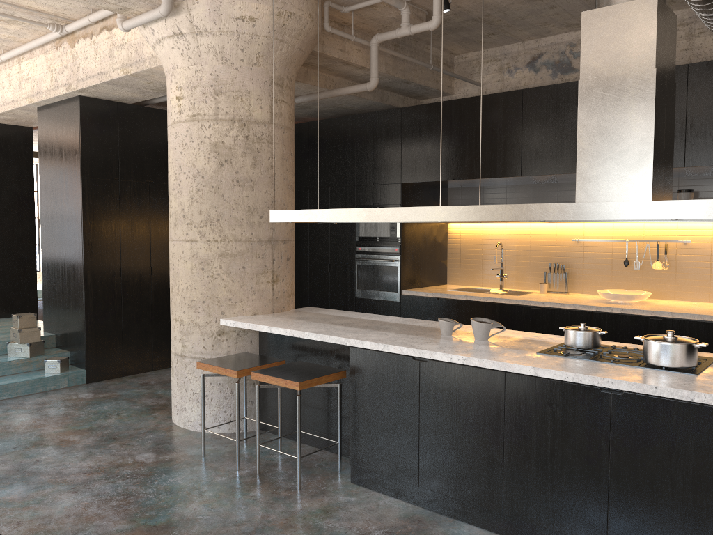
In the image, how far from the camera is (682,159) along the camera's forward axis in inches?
203

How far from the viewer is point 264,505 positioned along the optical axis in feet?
12.1

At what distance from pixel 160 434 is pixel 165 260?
2.74 m

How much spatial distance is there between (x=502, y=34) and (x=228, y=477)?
5.39 meters

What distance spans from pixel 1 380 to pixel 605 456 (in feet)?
18.6

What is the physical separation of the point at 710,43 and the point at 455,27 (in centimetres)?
246

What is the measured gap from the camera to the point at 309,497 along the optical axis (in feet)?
12.5

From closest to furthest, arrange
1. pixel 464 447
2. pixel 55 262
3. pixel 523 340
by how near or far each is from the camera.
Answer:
pixel 464 447, pixel 523 340, pixel 55 262

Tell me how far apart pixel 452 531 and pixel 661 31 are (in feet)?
9.21

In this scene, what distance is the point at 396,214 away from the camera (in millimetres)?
3942

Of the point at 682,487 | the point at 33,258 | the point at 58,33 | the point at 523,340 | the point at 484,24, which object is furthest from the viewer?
the point at 33,258

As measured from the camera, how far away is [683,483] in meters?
2.73

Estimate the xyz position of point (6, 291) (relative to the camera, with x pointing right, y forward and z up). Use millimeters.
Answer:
(-4665, 8234, -320)

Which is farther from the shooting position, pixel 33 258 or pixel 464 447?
pixel 33 258

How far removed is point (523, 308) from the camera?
6.13 m

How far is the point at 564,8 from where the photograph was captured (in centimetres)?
601

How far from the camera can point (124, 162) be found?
22.2 ft

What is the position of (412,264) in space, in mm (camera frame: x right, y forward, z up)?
(658, 7251, 37)

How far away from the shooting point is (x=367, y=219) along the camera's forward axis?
4092mm

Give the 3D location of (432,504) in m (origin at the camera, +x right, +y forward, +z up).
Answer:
(0.45, 3.62, -1.39)

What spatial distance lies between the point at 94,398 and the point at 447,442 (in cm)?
395

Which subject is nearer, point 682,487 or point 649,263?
point 682,487
